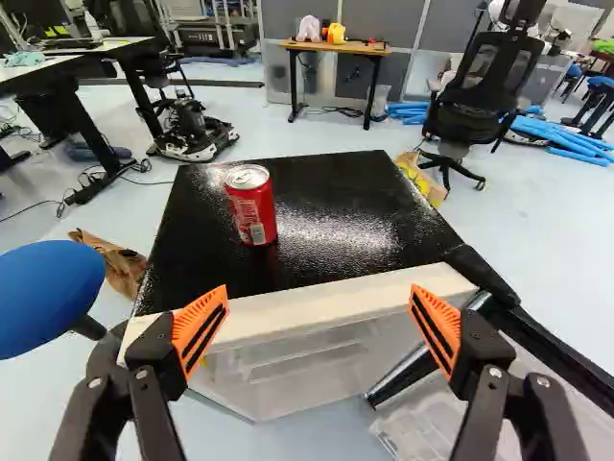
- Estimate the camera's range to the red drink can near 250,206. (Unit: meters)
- 0.28 meters
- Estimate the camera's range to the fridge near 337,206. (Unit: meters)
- 0.41 meters
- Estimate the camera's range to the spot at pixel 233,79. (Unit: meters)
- 3.58 meters
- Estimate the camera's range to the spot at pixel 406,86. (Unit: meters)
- 2.72 meters
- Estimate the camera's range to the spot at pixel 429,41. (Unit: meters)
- 2.40 meters
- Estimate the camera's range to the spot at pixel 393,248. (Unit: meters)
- 0.35 meters
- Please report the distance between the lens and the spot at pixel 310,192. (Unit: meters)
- 0.44 meters
